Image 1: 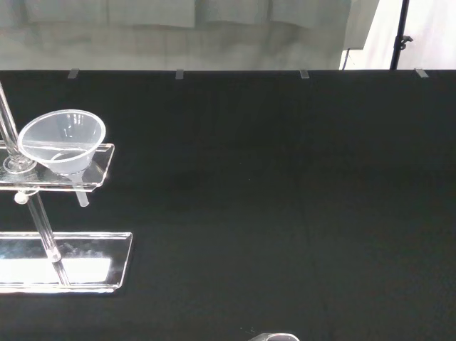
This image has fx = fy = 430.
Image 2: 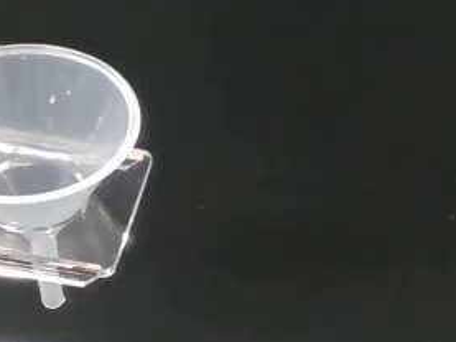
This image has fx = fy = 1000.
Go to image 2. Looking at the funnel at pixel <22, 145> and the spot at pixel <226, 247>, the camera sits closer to the funnel at pixel <22, 145>.
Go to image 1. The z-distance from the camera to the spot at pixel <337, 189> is 0.733 m.
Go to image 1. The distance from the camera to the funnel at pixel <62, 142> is 0.497 m.
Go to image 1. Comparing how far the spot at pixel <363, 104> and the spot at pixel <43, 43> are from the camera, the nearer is the spot at pixel <363, 104>.
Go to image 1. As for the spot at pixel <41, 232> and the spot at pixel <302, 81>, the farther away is the spot at pixel <302, 81>.
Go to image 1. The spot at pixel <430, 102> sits 0.954 m from the camera.
